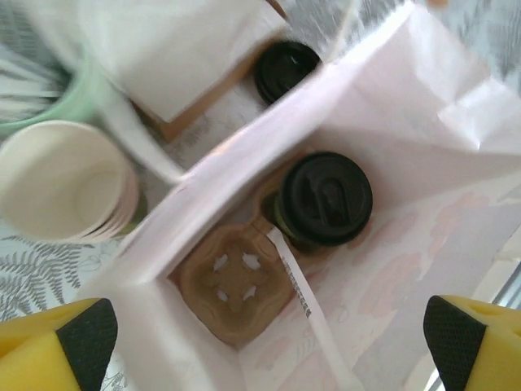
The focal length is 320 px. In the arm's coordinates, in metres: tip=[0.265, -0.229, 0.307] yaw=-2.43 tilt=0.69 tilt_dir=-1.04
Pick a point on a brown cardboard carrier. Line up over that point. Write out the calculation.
Brown cardboard carrier: pixel (236, 281)
Where the gripper would land: (232, 279)
Offset right in the picture ≈ 0.005 m
Offset up in the picture ≈ -0.002 m
Picture right, in the arm's axes = (cos(yaw), sin(yaw)) = (cos(-2.43), sin(-2.43)) = (-0.757, -0.653)
Picture up, in the arm's axes = (-sin(yaw), cos(yaw)) = (0.653, -0.757)
Move = offset right × picture right + offset up × picture up = 0.005 × (-0.757, -0.653) + (-0.002) × (0.653, -0.757) = (-0.005, -0.002) m
New position = tip + move = (0.265, -0.229) + (-0.005, -0.002) = (0.260, -0.231) m
Distance to move = √((-0.005)² + (-0.002)²) = 0.005 m
Lined up before moving (within 0.02 m)? 0.005 < 0.02, so yes
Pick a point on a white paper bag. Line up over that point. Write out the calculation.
White paper bag: pixel (456, 106)
Where the gripper would land: (232, 279)
Offset right in the picture ≈ 0.117 m
Offset up in the picture ≈ 0.102 m
Picture right, in the arm's axes = (cos(yaw), sin(yaw)) = (cos(-2.43), sin(-2.43)) = (-0.757, -0.653)
Picture up, in the arm's axes = (-sin(yaw), cos(yaw)) = (0.653, -0.757)
Move = offset right × picture right + offset up × picture up = 0.117 × (-0.757, -0.653) + 0.102 × (0.653, -0.757) = (-0.022, -0.154) m
New position = tip + move = (0.265, -0.229) + (-0.022, -0.154) = (0.243, -0.383) m
Distance to move = √((-0.022)² + (-0.154)²) = 0.156 m
Lined up before moving (within 0.02 m)? 0.156 ≥ 0.02, so no
